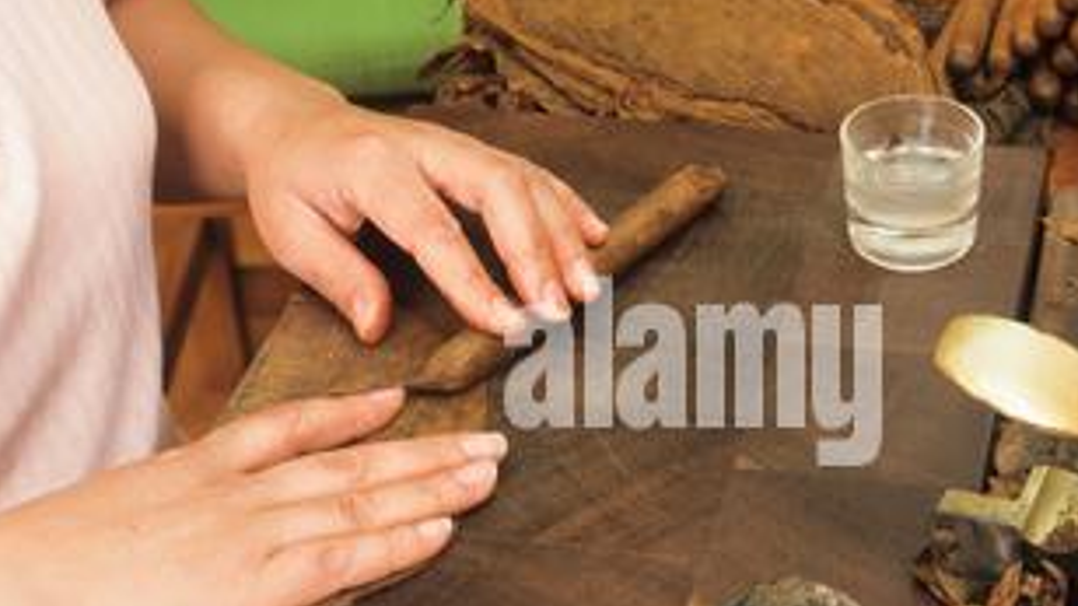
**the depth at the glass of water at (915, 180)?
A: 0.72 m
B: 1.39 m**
B: 1.39 m

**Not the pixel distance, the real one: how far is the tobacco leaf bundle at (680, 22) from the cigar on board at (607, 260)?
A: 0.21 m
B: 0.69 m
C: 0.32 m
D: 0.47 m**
C: 0.32 m

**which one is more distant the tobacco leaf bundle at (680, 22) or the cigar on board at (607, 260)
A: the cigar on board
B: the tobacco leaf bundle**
B: the tobacco leaf bundle

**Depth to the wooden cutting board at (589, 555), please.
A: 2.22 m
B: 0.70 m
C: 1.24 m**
C: 1.24 m

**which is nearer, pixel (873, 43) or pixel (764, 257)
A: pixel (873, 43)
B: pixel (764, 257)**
B: pixel (764, 257)

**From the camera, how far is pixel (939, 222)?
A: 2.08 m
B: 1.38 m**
B: 1.38 m

